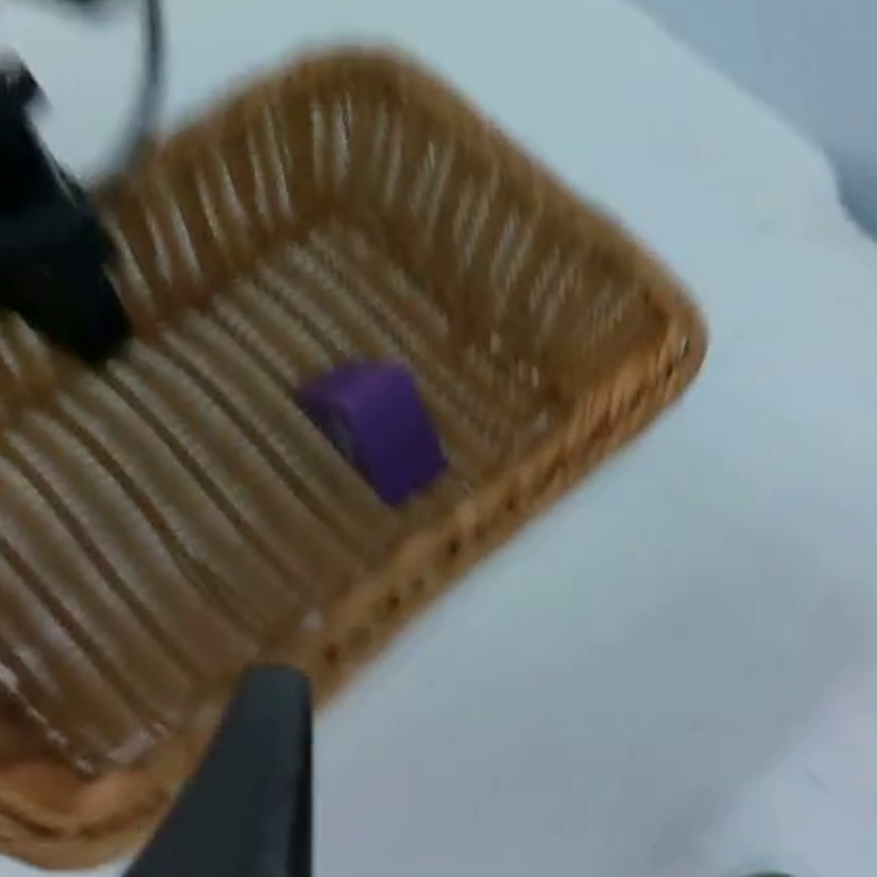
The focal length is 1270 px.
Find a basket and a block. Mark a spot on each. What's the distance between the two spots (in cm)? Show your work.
Basket: at (623, 293), depth ≈ 51.9 cm
Block: at (372, 420), depth ≈ 55.2 cm
Difference across the image ≈ 11.2 cm
Depth difference = 55.2 - 51.9 = 3.3 cm
Distance = √(difference across the image² + depth difference²) = √(11.2² + 3.3²) = 11.7 cm
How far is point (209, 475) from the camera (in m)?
0.586
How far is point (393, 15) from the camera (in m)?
0.782
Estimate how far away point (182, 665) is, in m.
0.538
